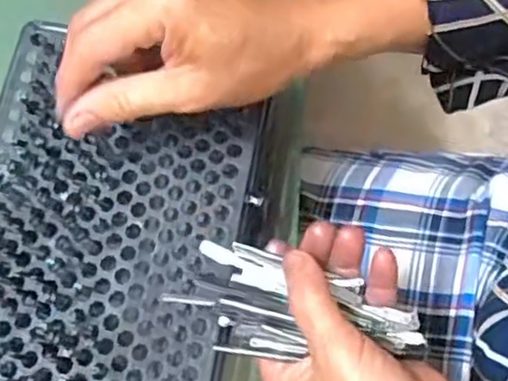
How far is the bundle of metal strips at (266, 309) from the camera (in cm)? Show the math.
Edge pixels: (192, 282), (426, 352)
Physical size ≈ 12.0 cm
Apparent size = sqrt((426 - 192)^2 + (352 - 282)^2) = 244 px
Focal length ≈ 680 px
Distance = focal length * physical size / apparent size = 680 * 12.0 / 244 = 33.4 cm
